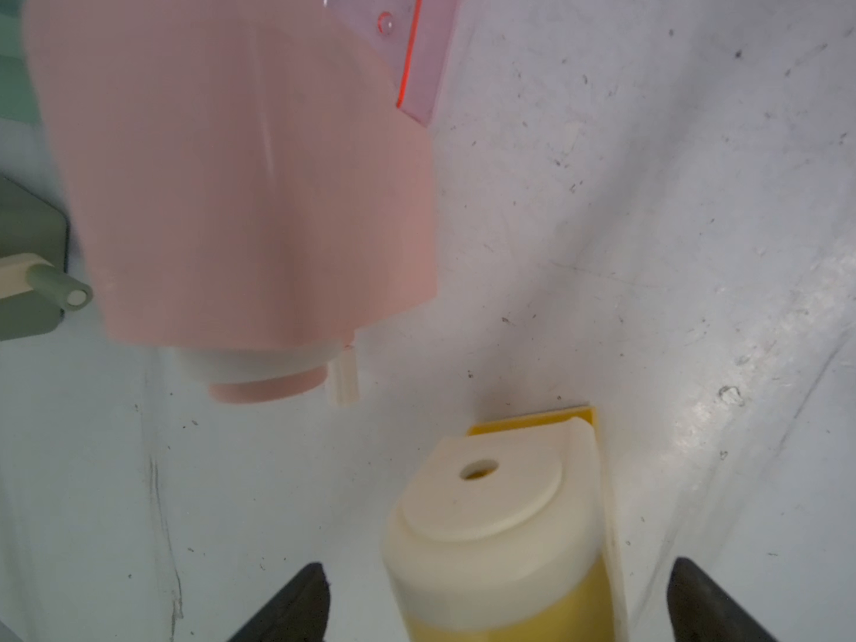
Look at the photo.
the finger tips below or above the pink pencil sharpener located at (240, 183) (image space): Below.
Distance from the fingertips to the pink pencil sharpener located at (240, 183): 3.6 inches.
